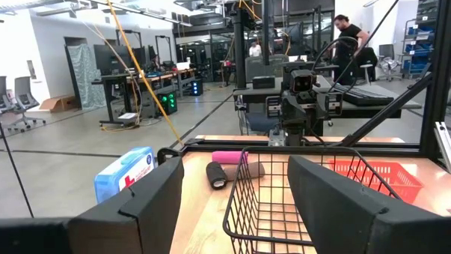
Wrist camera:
[INFO] the basket @ x=264, y=225 depth (centimeters): 46.3
[INFO] TCP lateral offset to the basket @ x=264, y=225 (centimeters; positive means right): 8.6
